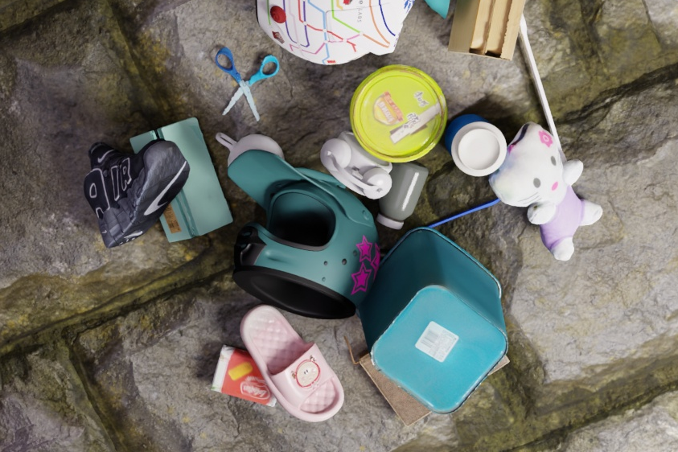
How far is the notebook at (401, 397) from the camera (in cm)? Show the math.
Edge pixels: (345, 341), (509, 361)
Real size across the line of sight: about 27.7 cm
Apparent size = sqrt((509 - 345)^2 + (361 - 341)^2) = 165 px
Focal length: about 740 px
Distance from the camera = focal length * real size / apparent size = 740 * 27.7 / 165 = 124.2 cm
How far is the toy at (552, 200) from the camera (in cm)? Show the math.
Edge pixels: (513, 138), (594, 223)
Real size across the line of sight: about 18.1 cm
Apparent size = sqrt((594 - 513)^2 + (223 - 138)^2) = 117 px
Distance from the camera = focal length * real size / apparent size = 740 * 18.1 / 117 = 114.5 cm
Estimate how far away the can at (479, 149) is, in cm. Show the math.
Edge pixels: (475, 114), (475, 176)
Real size across the line of sight: about 9.5 cm
Apparent size = 176 - 114 = 62 px
Distance from the camera = focal length * real size / apparent size = 740 * 9.5 / 62 = 113.4 cm
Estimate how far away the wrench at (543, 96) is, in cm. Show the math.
Edge pixels: (521, 15), (563, 160)
Real size across the line of sight: about 23.6 cm
Apparent size = sqrt((563 - 521)^2 + (160 - 15)^2) = 151 px
Distance from the camera = focal length * real size / apparent size = 740 * 23.6 / 151 = 115.7 cm
